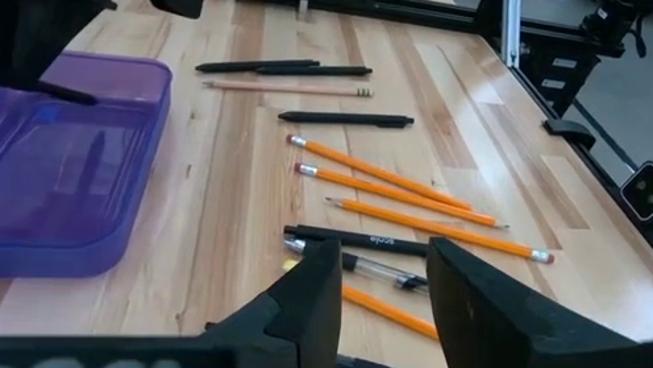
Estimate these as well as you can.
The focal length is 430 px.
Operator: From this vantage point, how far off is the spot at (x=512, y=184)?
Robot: Approx. 409 mm
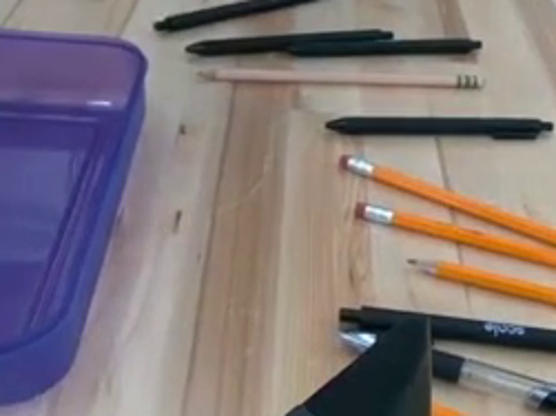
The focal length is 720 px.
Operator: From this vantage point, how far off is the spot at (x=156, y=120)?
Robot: Approx. 430 mm
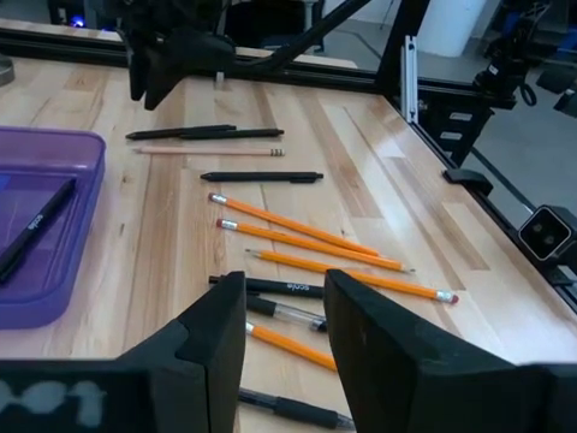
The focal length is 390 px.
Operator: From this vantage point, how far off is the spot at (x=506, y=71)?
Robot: Approx. 770 mm
